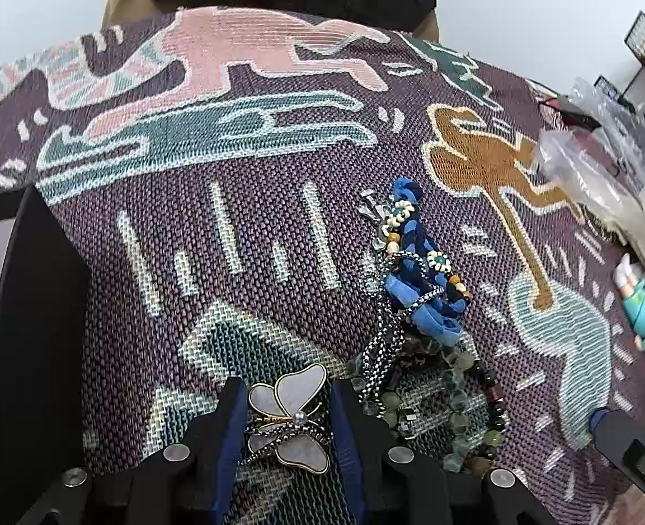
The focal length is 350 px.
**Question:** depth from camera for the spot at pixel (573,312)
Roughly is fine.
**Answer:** 186 millimetres

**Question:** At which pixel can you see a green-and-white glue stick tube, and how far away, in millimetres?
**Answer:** not found

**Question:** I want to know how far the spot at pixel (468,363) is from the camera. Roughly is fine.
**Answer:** 146 millimetres

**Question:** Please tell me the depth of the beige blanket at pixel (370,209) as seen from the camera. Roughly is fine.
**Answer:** beige blanket not found

